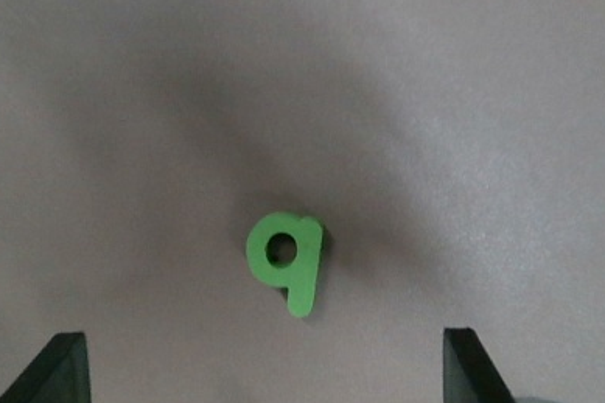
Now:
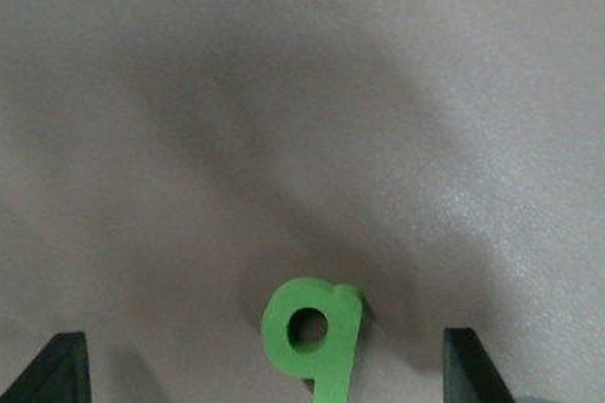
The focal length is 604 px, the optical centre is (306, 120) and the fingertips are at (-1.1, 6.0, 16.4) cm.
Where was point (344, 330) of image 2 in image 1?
[309, 250]
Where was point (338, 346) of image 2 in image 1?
[305, 262]
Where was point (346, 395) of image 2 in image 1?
[312, 300]
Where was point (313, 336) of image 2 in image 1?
[286, 255]
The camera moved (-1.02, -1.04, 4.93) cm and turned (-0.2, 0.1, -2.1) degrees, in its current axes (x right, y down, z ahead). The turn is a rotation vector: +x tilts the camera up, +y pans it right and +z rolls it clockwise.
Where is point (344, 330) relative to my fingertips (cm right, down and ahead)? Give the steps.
Same point in image 1: (309, 250)
Lens distortion: small
Without the rotation = (309, 250) rotated by (0.2, -0.1, 2.1) degrees = (303, 248)
Shift in y = 248 − 330 = -82 px
Pixels from centre = 248 − 120 = 128 px
Depth = (focal length × move down − pixels from centre × move ahead) ÷ shift = (604 × (-1.04) − 128 × 4.93) ÷ (-82) = (-628.16 − 631.04) ÷ (-82) = -1259.2 ÷ (-82) = 15.4 cm
Right of the camera = (x − centre x) × depth ÷ focal length = (344 − 306) × 15.4 ÷ 604 = 1.0 cm
Down from the camera = (y − centre y) × depth ÷ focal length = (330 − 120) × 15.4 ÷ 604 = 5.4 cm
From the fingertips = (right, down, depth) − fingertips = (1.0, 5.4, 15.4) − (-1.1, 6.0, 16.4) = (2.1, -0.6, -1.0) cm
Would the fingertips close on that exact spot? maybe
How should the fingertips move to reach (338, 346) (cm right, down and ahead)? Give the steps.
Same point in image 1: (305, 262)
Lens distortion: small
Without the rotation = (305, 262) rotated by (0.2, -0.1, 2.1) degrees = (299, 260)
Shift in y = 260 − 346 = -86 px
Pixels from centre = 260 − 120 = 140 px
Depth = (focal length × move down − pixels from centre × move ahead) ÷ shift = (604 × (-1.04) − 140 × 4.93) ÷ (-86) = (-628.16 − 690.2) ÷ (-86) = -1318.36 ÷ (-86) = 15.3 cm
Right of the camera = (x − centre x) × depth ÷ focal length = (338 − 306) × 15.3 ÷ 604 = 0.8 cm
Down from the camera = (y − centre y) × depth ÷ focal length = (346 − 120) × 15.3 ÷ 604 = 5.7 cm
From the fingertips = (right, down, depth) − fingertips = (0.8, 5.7, 15.3) − (-1.1, 6.0, 16.4) = (1.9, -0.3, -1.1) cm
Would the fingertips close on that exact spot? yes
